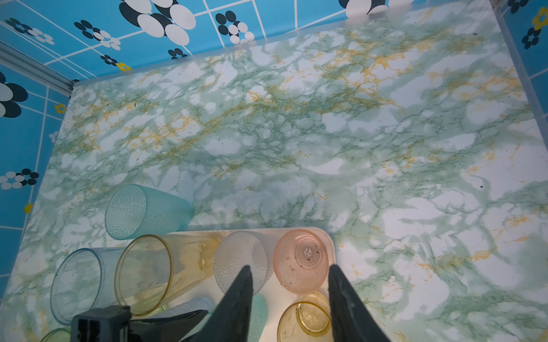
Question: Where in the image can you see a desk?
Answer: [355, 133]

